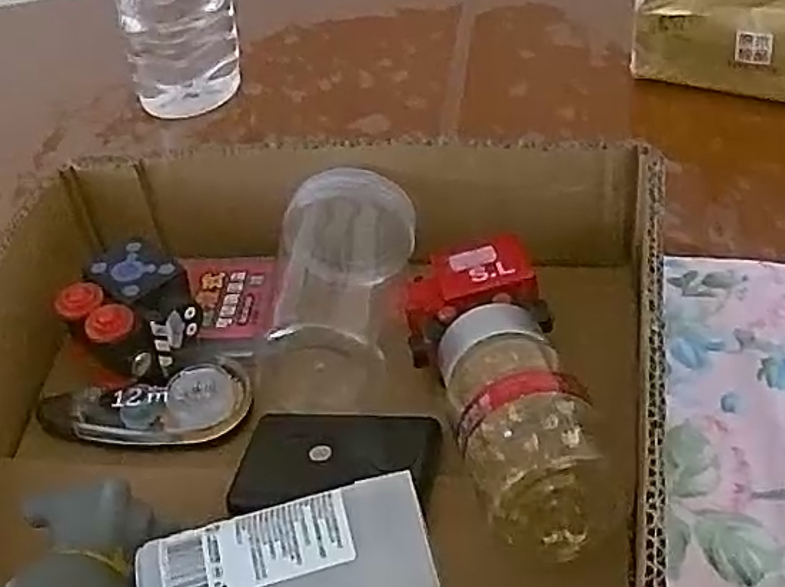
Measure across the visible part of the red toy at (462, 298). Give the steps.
Actual span ≈ 5.1 cm
Edge pixels: (404, 316), (536, 277)
Apparent span = √((536 − 404)² + (316 − 277)²) = 138 px
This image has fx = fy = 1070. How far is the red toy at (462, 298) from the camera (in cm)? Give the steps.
Depth = focal length × actual span / apparent span = 1070 × 5.1 / 138 = 39.5 cm
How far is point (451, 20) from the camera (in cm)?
59.8
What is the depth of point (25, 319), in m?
0.389
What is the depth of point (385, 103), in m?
0.544
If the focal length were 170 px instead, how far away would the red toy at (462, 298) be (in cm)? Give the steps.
Depth = focal length × actual span / apparent span = 170 × 5.1 / 138 = 6.3 cm
